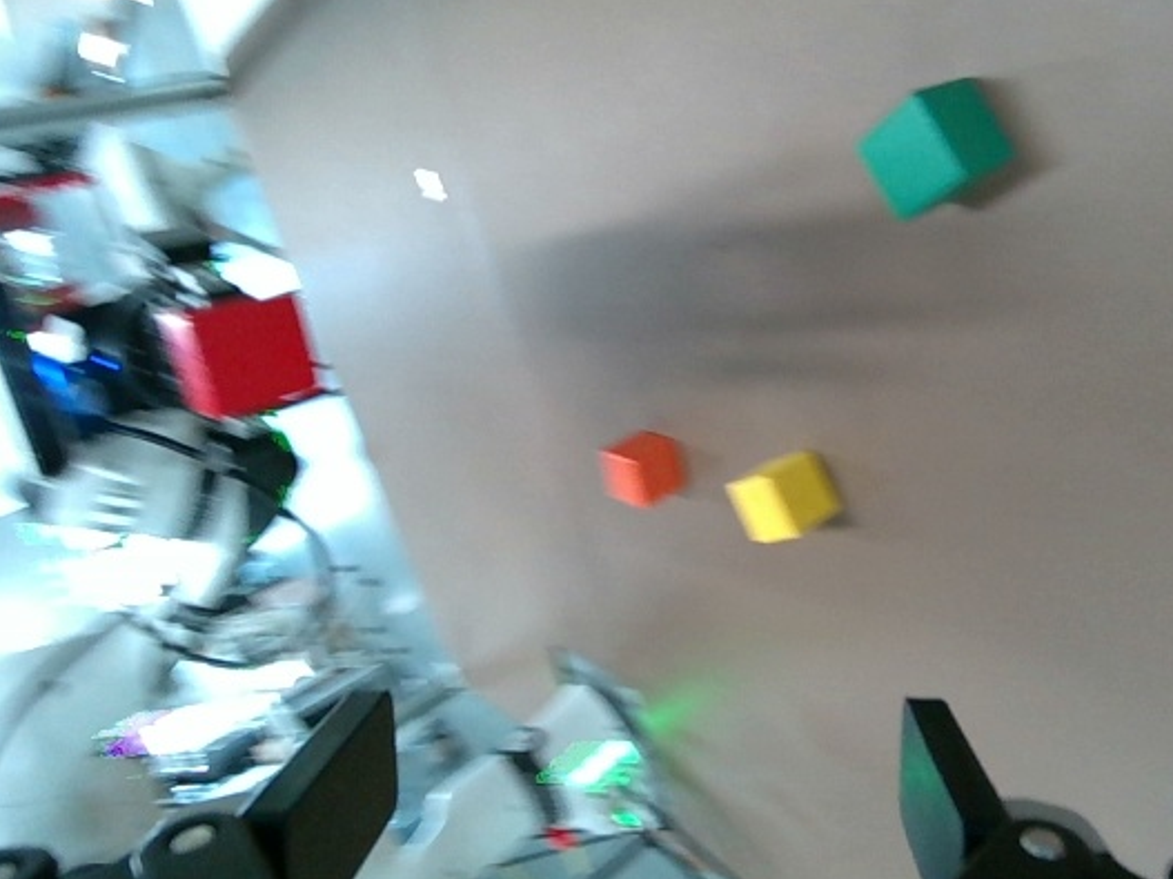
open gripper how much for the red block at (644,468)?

Approximately 0.07 m.

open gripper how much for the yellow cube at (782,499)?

Approximately 0.07 m.

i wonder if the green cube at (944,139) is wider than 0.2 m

No.

